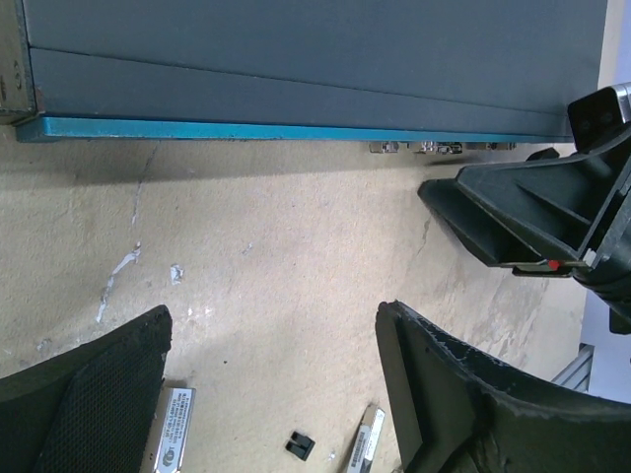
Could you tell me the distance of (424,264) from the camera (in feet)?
1.010

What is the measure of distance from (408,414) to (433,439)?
0.78 inches

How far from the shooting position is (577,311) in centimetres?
60.4

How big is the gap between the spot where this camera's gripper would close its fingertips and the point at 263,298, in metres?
0.064

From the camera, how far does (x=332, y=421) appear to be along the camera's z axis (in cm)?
26.1

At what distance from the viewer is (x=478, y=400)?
0.243ft

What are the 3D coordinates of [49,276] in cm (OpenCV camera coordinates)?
(-9.2, 1.4, 14.3)

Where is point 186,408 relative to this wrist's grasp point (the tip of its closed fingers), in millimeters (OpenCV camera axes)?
(-43, 48, 31)

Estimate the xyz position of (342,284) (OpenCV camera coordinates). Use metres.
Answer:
(0.016, 0.028, 0.250)

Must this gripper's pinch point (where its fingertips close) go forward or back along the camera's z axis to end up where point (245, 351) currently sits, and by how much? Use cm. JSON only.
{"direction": "forward", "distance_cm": 5.9}

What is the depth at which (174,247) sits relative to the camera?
0.571 ft

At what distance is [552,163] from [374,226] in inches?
4.43

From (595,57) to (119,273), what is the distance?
16.47 inches

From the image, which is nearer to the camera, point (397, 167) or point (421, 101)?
point (421, 101)

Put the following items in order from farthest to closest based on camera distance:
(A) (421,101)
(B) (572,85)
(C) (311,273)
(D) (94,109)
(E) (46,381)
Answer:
(B) (572,85), (C) (311,273), (A) (421,101), (D) (94,109), (E) (46,381)

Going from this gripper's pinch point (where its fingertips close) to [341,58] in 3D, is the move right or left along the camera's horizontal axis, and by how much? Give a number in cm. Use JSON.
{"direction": "right", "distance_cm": 2.2}

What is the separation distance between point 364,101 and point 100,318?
13.6 cm

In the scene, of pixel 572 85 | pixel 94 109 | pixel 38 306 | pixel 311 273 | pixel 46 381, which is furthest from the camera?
pixel 572 85

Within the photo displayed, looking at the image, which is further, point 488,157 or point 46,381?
point 488,157

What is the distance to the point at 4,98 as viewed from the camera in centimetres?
12.1

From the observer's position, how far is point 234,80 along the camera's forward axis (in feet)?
0.441

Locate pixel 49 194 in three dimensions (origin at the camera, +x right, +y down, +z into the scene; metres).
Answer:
(-0.090, -0.014, 0.140)

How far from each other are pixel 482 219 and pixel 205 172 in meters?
0.199

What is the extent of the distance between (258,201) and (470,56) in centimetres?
14.1

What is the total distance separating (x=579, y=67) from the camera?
1.138ft

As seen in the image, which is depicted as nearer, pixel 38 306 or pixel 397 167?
pixel 38 306

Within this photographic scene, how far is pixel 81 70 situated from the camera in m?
0.104
